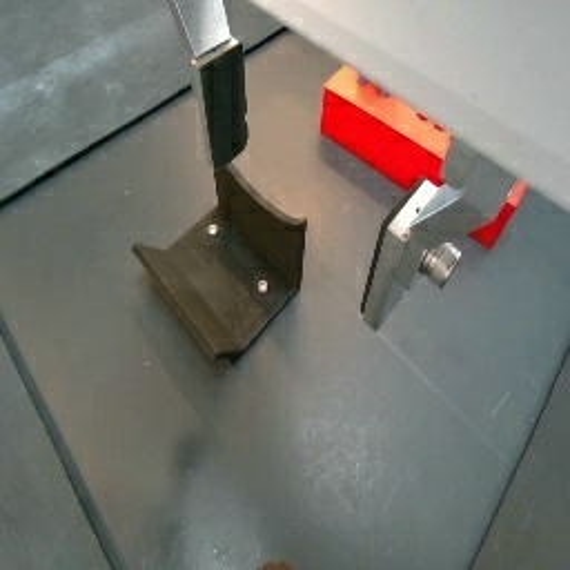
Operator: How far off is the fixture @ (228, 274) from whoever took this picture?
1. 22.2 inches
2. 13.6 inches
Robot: 2
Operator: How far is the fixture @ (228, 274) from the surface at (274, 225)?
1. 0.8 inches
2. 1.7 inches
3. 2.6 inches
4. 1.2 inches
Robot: 3
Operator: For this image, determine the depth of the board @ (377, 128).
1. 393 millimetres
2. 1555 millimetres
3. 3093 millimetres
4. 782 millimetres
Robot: 1
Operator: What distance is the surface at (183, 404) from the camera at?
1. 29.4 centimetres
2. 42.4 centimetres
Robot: 1
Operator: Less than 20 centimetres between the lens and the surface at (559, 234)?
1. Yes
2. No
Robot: 2
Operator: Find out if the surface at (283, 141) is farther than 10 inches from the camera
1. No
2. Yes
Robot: 2
